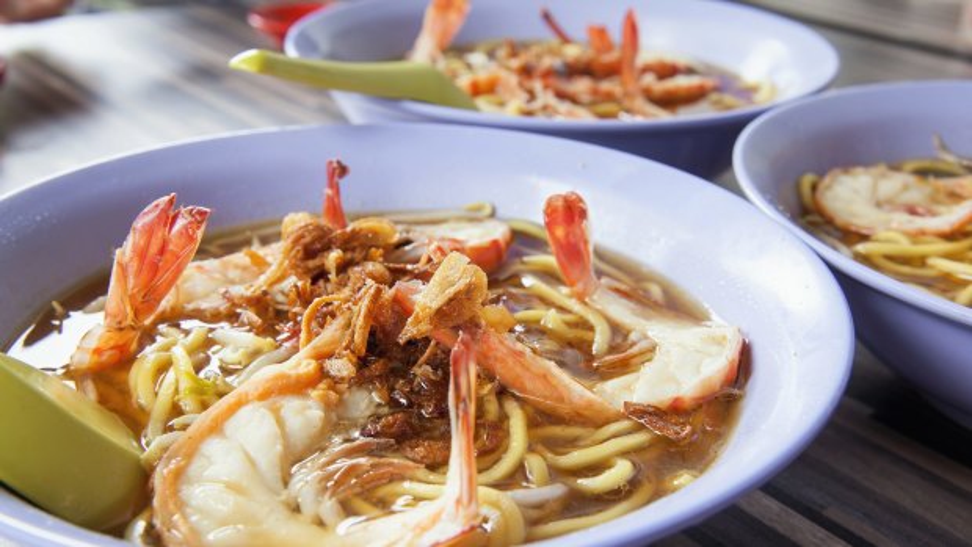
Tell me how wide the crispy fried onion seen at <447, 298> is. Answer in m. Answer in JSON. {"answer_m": 0.014}
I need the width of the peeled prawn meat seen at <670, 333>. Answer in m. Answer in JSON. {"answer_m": 0.029}
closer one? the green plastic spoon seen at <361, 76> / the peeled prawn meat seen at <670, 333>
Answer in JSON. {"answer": "peeled prawn meat"}
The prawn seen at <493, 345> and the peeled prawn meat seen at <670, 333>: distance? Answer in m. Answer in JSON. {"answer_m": 0.062}
